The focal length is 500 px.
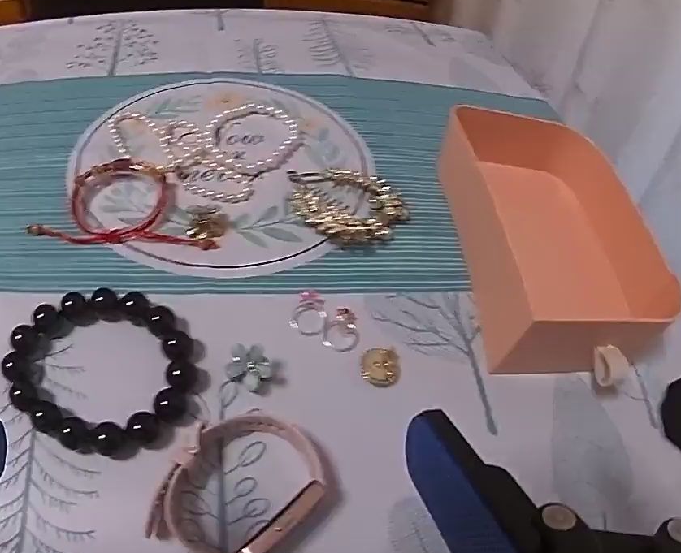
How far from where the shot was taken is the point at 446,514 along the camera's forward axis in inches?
3.81

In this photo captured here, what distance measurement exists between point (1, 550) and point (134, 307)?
0.13 metres

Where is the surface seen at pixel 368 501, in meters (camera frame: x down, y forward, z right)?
(0.098, 0.205, 0.017)

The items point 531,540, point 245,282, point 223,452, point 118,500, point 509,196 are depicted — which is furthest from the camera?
point 509,196

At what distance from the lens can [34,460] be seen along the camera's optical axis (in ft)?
0.59

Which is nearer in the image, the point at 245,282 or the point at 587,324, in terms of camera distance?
the point at 587,324

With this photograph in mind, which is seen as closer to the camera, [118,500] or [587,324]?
[118,500]

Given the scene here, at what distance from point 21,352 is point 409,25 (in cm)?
53.3

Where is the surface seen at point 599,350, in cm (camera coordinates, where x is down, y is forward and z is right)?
(4.0, 24.8, 14.6)

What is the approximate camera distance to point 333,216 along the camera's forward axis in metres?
0.29

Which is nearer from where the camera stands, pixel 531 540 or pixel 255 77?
pixel 531 540

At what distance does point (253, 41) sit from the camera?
44.6 cm

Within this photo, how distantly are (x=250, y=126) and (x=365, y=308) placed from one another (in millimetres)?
171

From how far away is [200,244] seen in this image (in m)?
0.27

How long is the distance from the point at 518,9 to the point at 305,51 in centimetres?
43.5

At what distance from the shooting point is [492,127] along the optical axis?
35.1 cm

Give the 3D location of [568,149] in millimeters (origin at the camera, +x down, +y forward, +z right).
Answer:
(-96, 363, 188)

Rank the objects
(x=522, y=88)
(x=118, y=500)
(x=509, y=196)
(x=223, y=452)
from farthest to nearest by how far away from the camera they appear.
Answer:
(x=522, y=88)
(x=509, y=196)
(x=223, y=452)
(x=118, y=500)

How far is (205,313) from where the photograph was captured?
0.811 ft

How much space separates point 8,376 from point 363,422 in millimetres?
168

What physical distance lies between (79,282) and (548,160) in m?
0.35

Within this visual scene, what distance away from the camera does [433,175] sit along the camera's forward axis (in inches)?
13.96

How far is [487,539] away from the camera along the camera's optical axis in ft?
0.26
